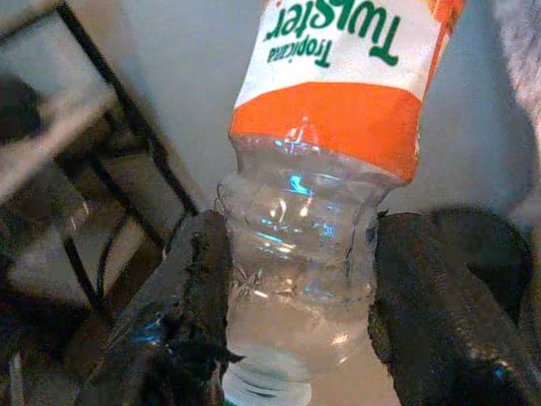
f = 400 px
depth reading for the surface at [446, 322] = 6 cm.
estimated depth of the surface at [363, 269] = 9 cm.
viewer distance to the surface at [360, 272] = 9 cm.
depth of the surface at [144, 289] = 7 cm.
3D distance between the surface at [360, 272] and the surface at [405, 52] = 5 cm.
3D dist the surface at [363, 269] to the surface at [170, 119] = 83 cm.
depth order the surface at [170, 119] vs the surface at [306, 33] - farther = The surface at [170, 119].
